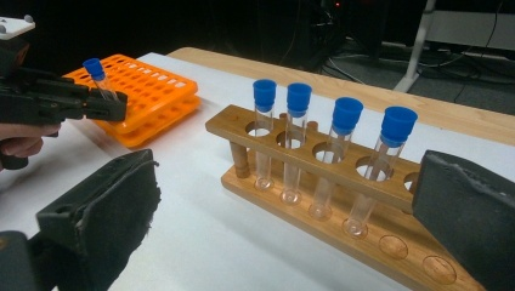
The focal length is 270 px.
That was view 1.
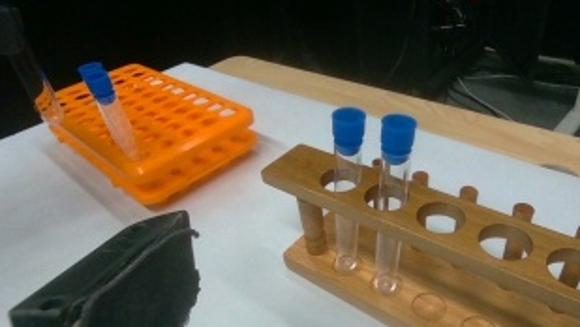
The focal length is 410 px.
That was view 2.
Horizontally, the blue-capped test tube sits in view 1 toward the right.
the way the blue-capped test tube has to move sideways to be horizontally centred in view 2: left.
